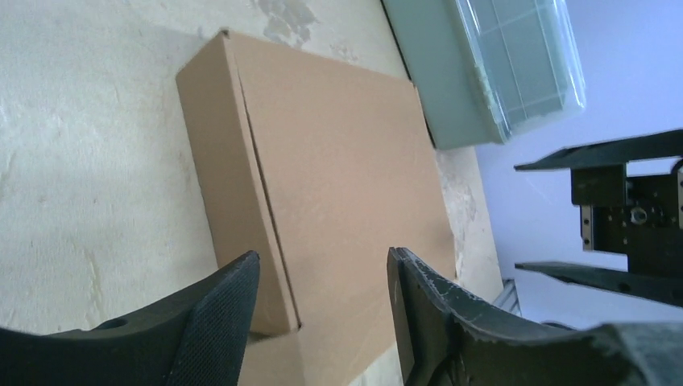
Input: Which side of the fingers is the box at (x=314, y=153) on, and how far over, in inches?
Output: left by 0.6 inches
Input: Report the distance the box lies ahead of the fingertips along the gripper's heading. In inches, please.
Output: 4.1 inches
